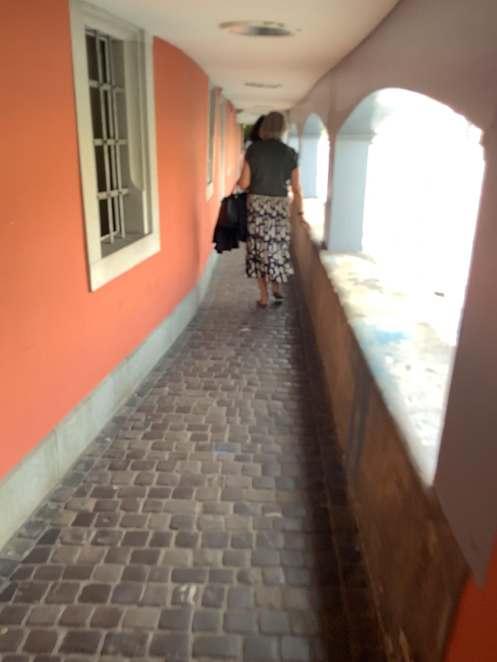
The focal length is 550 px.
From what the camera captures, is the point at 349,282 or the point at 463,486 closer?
the point at 463,486

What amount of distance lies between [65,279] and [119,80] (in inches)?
57.7

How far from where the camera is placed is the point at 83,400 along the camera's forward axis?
102 inches

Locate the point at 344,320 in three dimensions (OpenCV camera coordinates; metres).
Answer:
(0.53, -0.02, 3.00)

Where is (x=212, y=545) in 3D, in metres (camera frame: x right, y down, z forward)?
(-0.13, 0.84, 2.06)

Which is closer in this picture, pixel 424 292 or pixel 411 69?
pixel 411 69

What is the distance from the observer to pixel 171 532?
212cm

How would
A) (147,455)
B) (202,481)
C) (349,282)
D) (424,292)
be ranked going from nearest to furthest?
(202,481)
(147,455)
(424,292)
(349,282)

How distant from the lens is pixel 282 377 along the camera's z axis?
3480 mm

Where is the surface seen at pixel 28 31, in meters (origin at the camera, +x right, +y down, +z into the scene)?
(-0.75, -1.01, 1.88)

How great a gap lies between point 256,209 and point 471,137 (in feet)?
7.83

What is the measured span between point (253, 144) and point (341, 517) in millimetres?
3193

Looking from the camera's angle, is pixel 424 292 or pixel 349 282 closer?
pixel 424 292

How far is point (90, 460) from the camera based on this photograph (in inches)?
100

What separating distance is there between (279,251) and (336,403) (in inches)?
78.9

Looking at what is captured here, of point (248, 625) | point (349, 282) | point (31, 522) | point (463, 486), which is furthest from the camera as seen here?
point (349, 282)

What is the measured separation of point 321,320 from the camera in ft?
10.8

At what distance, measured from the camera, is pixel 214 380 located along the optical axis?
341 centimetres

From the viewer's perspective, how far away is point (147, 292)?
3.42 meters

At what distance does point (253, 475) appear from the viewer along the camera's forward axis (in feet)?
8.13

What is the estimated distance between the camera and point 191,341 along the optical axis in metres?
4.05

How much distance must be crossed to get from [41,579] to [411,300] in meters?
2.25

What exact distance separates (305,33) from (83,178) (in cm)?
140
